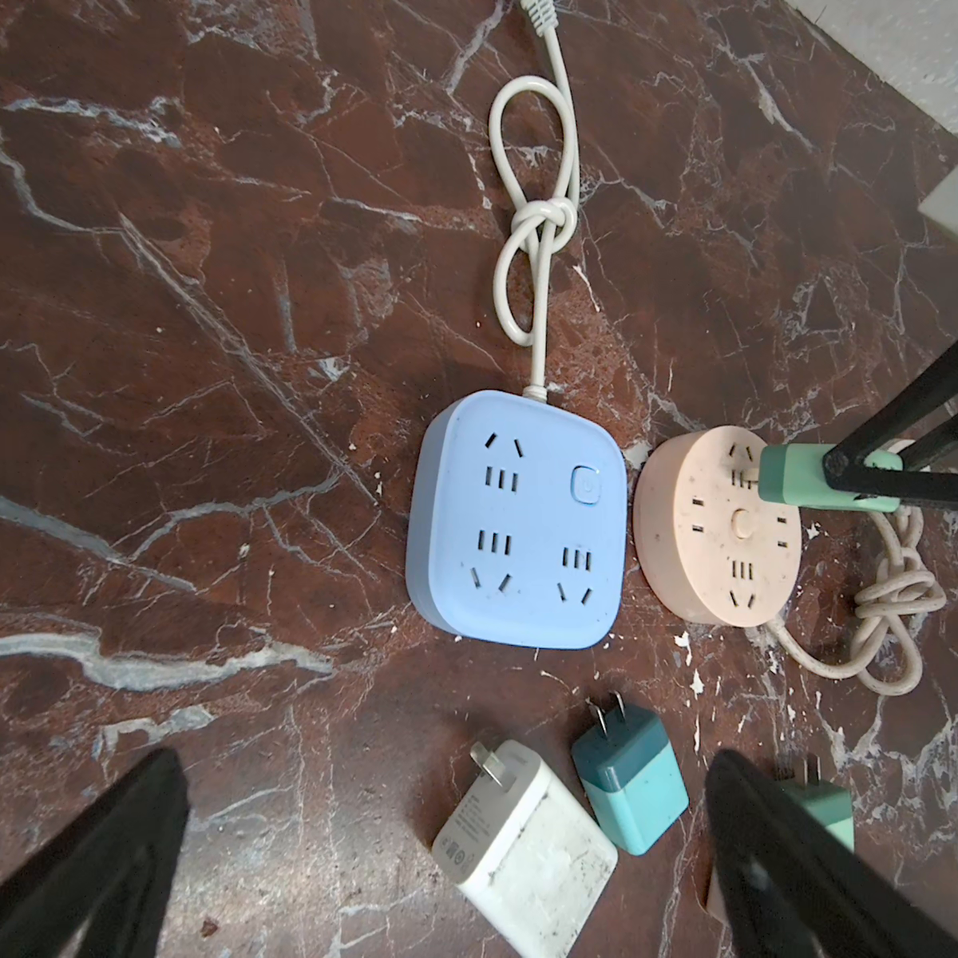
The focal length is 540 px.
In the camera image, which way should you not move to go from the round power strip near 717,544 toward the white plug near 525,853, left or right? right
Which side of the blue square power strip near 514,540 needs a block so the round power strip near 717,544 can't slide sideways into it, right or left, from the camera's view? right
